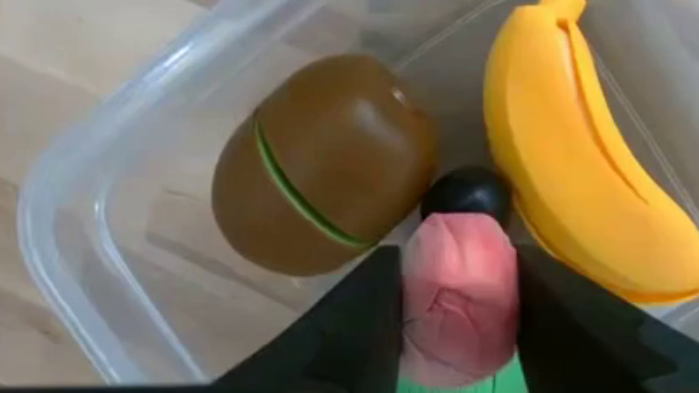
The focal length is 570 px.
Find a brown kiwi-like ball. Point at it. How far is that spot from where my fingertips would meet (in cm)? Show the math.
Where the fingertips would meet: at (464, 267), depth ≈ 10.9 cm
Brown kiwi-like ball: at (322, 178), depth ≈ 14.4 cm
Ahead = object depth - fingertip depth = 14.4 - 10.9 = 3.5 cm
Right of the fingertips ≈ -3.2 cm
Down from the fingertips ≈ -1.7 cm
Distance = √(ahead² + right² + down²) = √(3.5² + (-3.2)² + (-1.7)²) = 5.0 cm
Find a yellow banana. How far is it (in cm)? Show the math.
Position in the image: (604, 219)
Opposite edges: (506, 24), (661, 302)
Size in the image = √((661 - 506)² + (302 - 24)²) = 318 px
Physical size ≈ 8.7 cm
Depth = focal length · physical size / size in the image = 570 · 8.7 / 318 = 15.6 cm
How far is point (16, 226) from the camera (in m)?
0.221
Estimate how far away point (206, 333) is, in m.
0.220
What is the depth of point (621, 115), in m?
0.179
